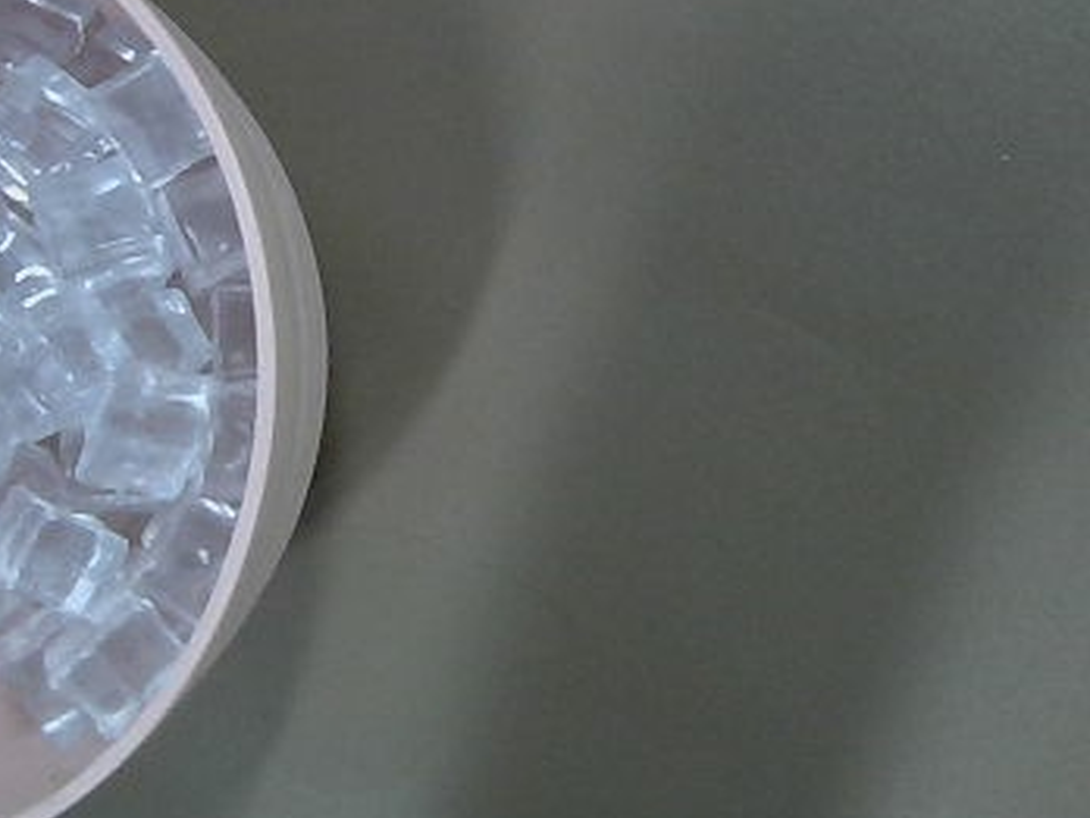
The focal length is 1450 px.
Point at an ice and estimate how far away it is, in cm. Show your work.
Pixel: (148, 114)
Endpoints: (123, 69), (183, 168)
Size in pixels = √((183 − 123)² + (168 − 69)²) = 116 px
Physical size ≈ 2.4 cm
Depth = focal length × physical size / size in pixels = 1450 × 2.4 / 116 = 30.0 cm
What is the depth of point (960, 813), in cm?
31.7
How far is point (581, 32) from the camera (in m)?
0.343
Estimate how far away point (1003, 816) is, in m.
0.315
